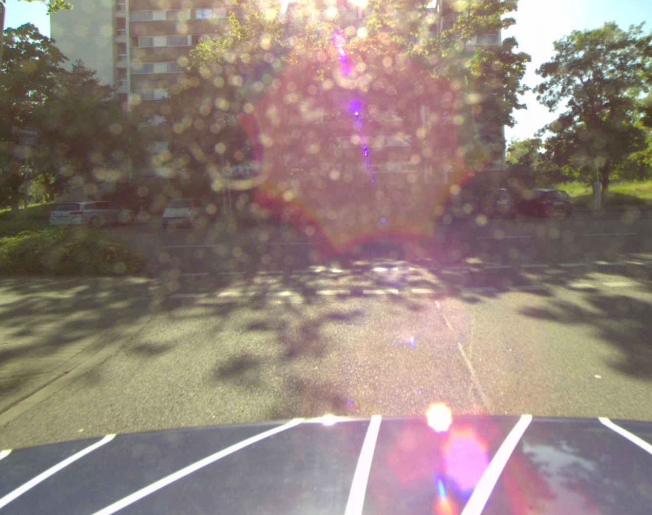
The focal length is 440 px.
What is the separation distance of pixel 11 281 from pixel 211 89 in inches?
465

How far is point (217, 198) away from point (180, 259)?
67.9 feet

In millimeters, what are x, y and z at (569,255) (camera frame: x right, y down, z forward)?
(5717, -36, 9827)

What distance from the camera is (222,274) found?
9.40 meters

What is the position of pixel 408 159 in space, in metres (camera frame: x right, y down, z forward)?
(9.41, -11.09, 48.21)

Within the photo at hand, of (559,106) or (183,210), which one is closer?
(183,210)

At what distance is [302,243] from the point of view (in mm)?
14069

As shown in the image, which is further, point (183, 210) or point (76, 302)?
point (183, 210)

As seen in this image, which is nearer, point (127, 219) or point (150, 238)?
point (150, 238)

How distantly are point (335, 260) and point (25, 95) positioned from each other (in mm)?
31687

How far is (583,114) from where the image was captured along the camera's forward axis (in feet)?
97.9

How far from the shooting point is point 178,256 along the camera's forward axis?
12.4m

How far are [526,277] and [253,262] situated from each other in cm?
607

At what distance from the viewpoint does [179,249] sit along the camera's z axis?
1389cm

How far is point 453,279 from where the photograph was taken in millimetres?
7888

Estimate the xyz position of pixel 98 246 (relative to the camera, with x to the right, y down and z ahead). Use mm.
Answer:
(-4586, -296, 9778)

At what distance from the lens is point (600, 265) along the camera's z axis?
28.0ft

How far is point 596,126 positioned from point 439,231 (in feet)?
72.9

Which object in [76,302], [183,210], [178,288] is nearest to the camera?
[76,302]

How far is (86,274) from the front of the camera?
894 cm

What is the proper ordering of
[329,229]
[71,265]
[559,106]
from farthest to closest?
[559,106], [329,229], [71,265]

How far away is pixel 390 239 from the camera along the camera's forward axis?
46.3 ft

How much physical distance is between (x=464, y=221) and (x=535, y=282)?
13427mm
